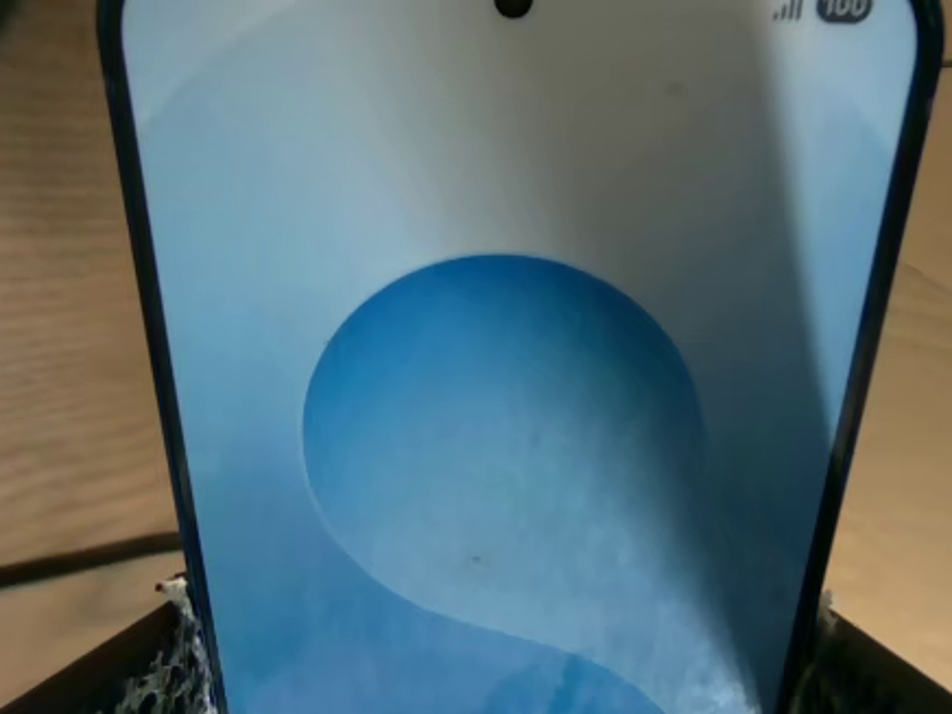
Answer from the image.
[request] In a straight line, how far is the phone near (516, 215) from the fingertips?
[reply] 6 centimetres
